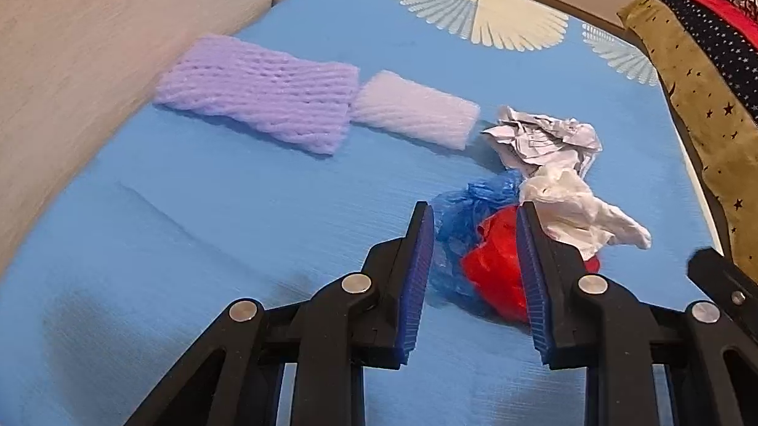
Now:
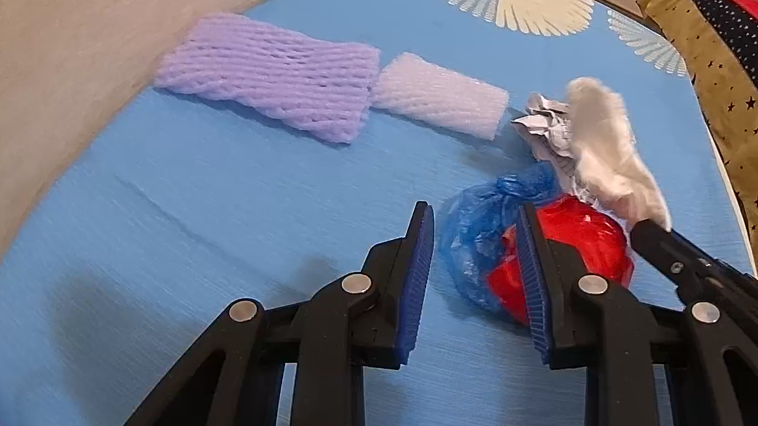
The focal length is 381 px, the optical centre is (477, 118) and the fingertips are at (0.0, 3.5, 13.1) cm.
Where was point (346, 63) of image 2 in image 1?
[328, 81]
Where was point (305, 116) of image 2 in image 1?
[291, 129]
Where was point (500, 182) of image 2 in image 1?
[470, 188]
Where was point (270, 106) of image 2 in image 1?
[259, 121]
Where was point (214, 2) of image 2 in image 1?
[206, 23]
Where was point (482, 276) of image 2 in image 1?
[459, 276]
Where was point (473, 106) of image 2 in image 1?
[444, 118]
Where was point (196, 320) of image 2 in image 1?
[189, 328]
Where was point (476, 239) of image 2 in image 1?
[448, 239]
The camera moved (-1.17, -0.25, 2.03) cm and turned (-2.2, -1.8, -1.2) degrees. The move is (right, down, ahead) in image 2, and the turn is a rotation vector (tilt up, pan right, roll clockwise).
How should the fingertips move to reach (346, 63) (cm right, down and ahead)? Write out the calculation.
Same point in image 1: (328, 81)
Lens distortion: small
Without the rotation = (328, 81) rotated by (2.2, 1.8, 1.2) degrees = (342, 64)
Parallax in x = 342 − 346 = -4 px, too small to triangulate
Estimated depth ≈ 23.8 cm
Right of the camera ≈ -8.5 cm
Down from the camera ≈ -3.6 cm
From the fingertips = (right, down, depth) − fingertips = (-8.5, -3.6, 23.8) − (0.0, 3.5, 13.1) = (-8.5, -7.1, 10.7) cm
If I closed now, would that point be between the fingertips? no
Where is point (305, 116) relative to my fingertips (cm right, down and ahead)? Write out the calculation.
Same point in image 1: (291, 129)
Lens distortion: too large to triangulate
Estimated depth ≈ 20.5 cm
Right of the camera ≈ -9.9 cm
Down from the camera ≈ -0.2 cm
From the fingertips = (right, down, depth) − fingertips = (-9.9, -0.2, 20.5) − (0.0, 3.5, 13.1) = (-9.9, -3.7, 7.4) cm
If I closed now, would that point be between the fingertips? no
